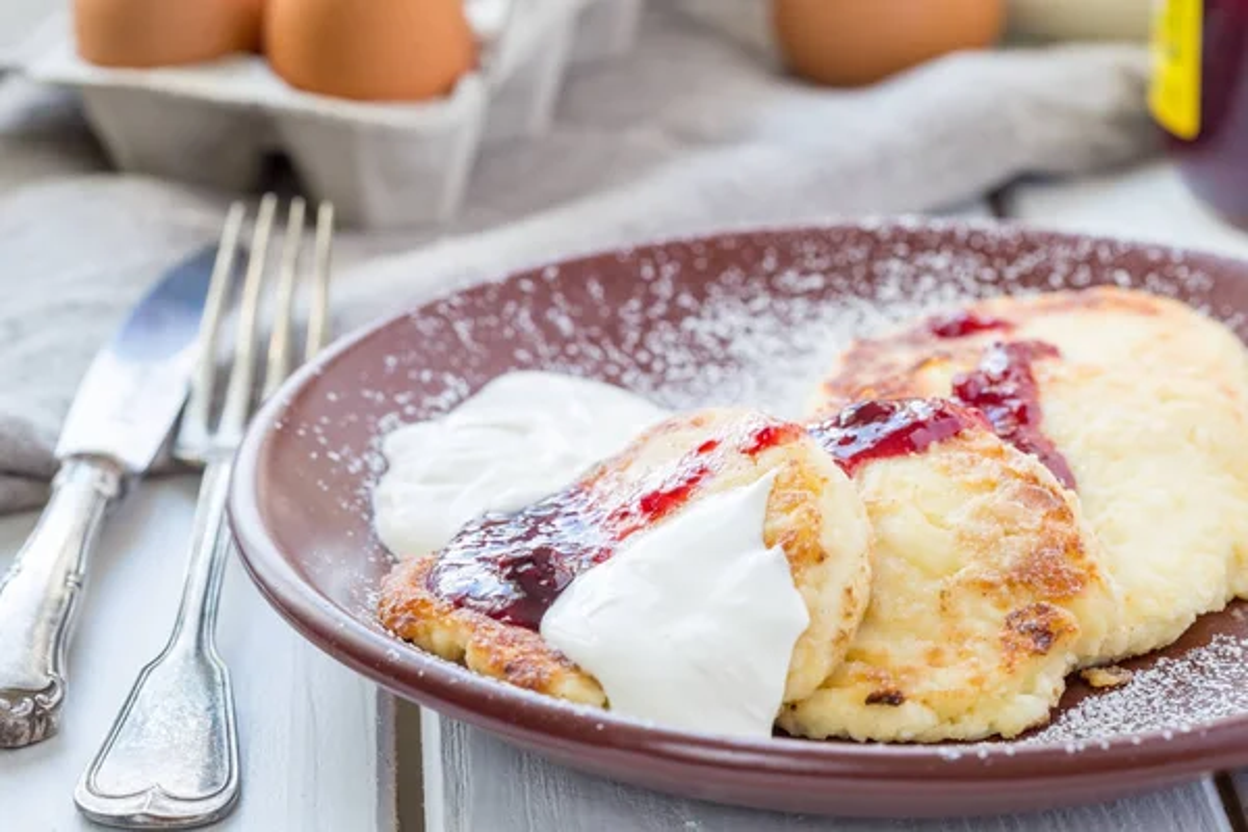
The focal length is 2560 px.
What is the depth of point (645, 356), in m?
0.484
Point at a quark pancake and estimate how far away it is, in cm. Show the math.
Location: (620, 506)
Opposite edges: (379, 610), (858, 498)
Size in the image = √((858 - 379)² + (610 - 498)²) = 492 px
Physical size ≈ 7.1 cm
Depth = focal length × physical size / size in the image = 2560 × 7.1 / 492 = 36.9 cm
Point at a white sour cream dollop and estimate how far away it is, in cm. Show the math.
Location: (500, 454)
Opposite edges: (375, 510), (633, 394)
Size in the image = √((633 - 375)² + (510 - 394)²) = 283 px
Physical size ≈ 4.7 cm
Depth = focal length × physical size / size in the image = 2560 × 4.7 / 283 = 42.5 cm
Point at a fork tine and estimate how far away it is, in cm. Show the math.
Location: (248, 329)
Opposite edges: (231, 442), (269, 194)
Size in the image = √((269 - 231)² + (442 - 194)²) = 251 px
Physical size ≈ 4.7 cm
Depth = focal length × physical size / size in the image = 2560 × 4.7 / 251 = 47.9 cm
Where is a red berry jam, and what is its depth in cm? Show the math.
Location: (570, 535)
Opposite edges: (442, 598), (799, 427)
Size in the image = √((799 - 442)² + (598 - 427)²) = 396 px
Physical size ≈ 5.8 cm
Depth = focal length × physical size / size in the image = 2560 × 5.8 / 396 = 37.5 cm
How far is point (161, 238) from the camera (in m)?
0.551
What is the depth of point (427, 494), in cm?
41.8
